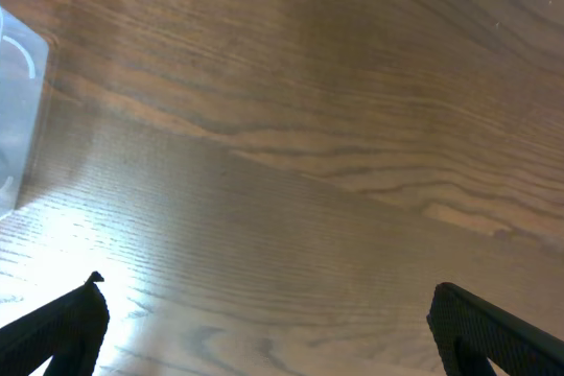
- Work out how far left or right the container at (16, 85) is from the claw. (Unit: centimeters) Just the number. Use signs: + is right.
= -21.8
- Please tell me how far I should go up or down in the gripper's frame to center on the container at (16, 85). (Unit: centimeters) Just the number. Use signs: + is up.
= 3.0
